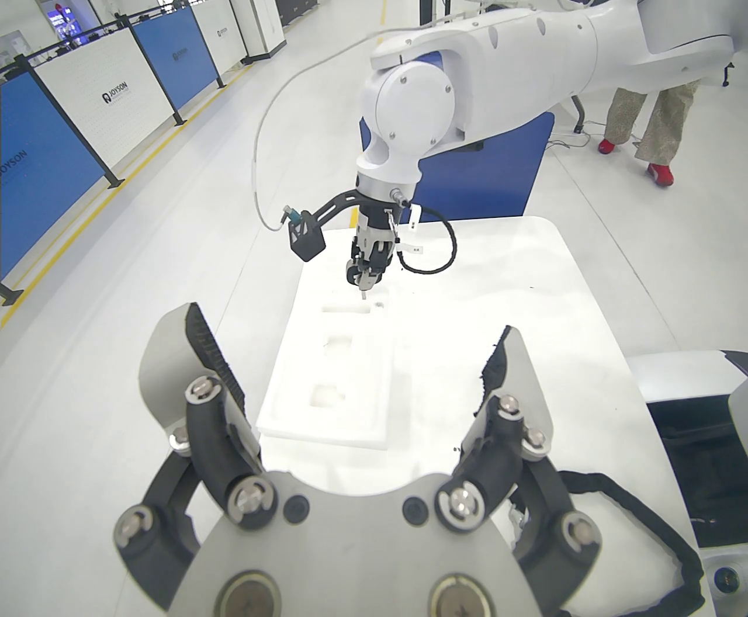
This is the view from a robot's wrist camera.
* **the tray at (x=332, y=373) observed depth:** 465 millimetres
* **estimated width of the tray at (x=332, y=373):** 200 millimetres
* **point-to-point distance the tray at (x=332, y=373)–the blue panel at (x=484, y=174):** 570 millimetres
